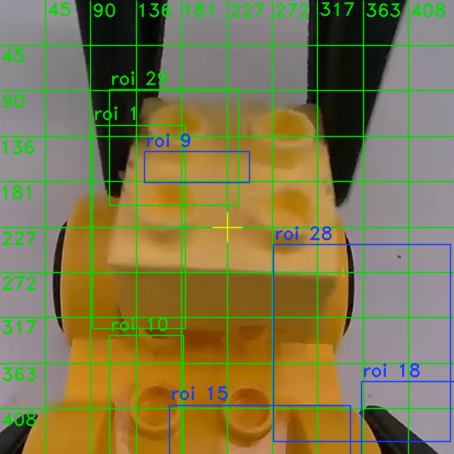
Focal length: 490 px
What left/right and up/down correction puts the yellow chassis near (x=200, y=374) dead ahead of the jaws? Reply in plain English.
Approximately 0.0 cm left and 1.3 cm up.
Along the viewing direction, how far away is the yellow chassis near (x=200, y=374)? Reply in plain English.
About 9.2 cm from the camera.
